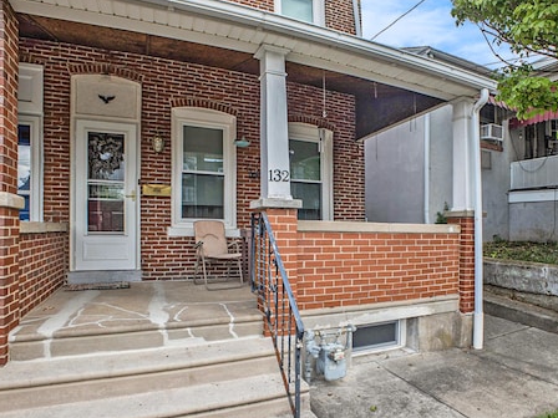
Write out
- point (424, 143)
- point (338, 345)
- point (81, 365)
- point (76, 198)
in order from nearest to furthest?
point (81, 365) < point (338, 345) < point (76, 198) < point (424, 143)

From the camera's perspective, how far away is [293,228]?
3392 millimetres

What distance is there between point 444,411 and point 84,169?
185 inches

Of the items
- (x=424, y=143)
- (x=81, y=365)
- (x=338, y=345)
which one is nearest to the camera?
(x=81, y=365)

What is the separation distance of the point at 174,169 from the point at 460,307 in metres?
4.01

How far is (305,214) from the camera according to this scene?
6.09m

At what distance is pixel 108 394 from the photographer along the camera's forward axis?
2.55 metres

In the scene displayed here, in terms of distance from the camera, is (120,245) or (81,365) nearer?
(81,365)

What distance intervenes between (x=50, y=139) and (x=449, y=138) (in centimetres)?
742

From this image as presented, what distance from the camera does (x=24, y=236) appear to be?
10.7 ft

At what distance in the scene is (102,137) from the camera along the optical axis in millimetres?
5090

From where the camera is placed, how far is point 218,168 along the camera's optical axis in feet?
18.1

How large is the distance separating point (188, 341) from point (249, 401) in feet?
2.37

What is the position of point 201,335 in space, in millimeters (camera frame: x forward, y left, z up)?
(3055, 611, -1010)

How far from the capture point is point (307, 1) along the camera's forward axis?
6.54 meters

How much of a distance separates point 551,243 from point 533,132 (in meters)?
3.14

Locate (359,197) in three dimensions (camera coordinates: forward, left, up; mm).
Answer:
(6428, -1374, 191)

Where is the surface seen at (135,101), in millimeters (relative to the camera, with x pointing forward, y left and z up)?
(5160, 1827, 1369)

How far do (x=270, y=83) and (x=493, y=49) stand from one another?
5372mm

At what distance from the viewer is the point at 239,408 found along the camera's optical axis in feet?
8.18

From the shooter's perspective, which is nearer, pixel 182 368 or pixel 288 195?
pixel 182 368

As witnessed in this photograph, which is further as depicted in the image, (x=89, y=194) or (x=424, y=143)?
(x=424, y=143)

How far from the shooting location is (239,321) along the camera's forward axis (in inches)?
126
